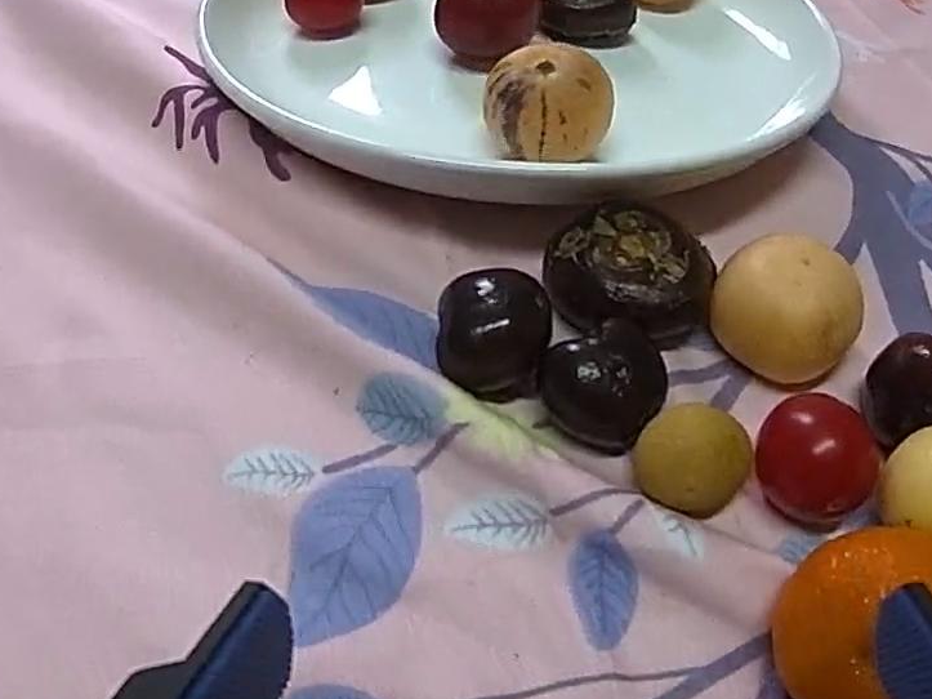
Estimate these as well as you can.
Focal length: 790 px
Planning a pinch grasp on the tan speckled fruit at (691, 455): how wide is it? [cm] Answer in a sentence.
The true width of the tan speckled fruit at (691, 455) is 2.6 cm.
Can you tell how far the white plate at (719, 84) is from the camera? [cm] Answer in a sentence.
Along the camera's viewing axis, the white plate at (719, 84) is 30.9 cm out.
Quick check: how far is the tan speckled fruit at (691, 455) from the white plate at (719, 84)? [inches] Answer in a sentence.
The 3D distance between the tan speckled fruit at (691, 455) and the white plate at (719, 84) comes to 7.6 in.
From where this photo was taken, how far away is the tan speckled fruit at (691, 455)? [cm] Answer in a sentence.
Measured from the camera, the tan speckled fruit at (691, 455) is 17.7 cm away.
